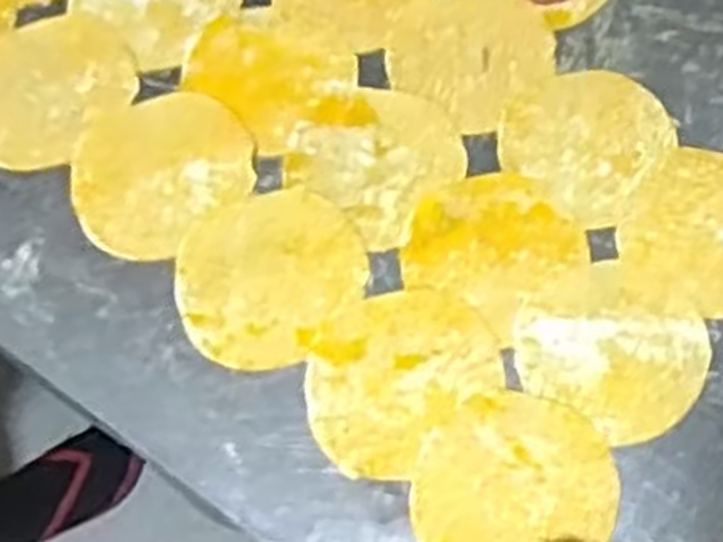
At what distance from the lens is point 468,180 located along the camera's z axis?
0.52 metres

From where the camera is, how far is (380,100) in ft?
1.77

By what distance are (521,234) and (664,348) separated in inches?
3.29

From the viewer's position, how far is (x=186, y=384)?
1.665 feet

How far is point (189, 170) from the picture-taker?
1.768 ft

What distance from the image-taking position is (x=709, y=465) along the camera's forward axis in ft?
1.51

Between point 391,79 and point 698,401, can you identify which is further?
point 391,79

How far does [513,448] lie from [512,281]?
0.247 ft

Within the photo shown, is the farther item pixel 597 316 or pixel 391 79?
pixel 391 79

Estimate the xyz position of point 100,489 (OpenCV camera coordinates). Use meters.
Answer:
(-0.281, 0.239, 1.315)

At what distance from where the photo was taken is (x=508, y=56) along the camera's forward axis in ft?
1.77

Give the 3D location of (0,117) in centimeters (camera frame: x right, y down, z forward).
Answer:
(-17.0, -7.5, 56.2)

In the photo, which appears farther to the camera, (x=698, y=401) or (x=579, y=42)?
(x=579, y=42)

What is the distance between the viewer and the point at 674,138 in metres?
0.51

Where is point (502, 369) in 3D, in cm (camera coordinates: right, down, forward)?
(6.3, 4.3, 48.8)

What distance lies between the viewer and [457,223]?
51.4cm

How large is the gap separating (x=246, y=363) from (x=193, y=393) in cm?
2.5

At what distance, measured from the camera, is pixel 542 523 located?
46.4cm

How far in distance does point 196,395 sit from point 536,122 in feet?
0.65

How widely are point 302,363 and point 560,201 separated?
13.8 centimetres
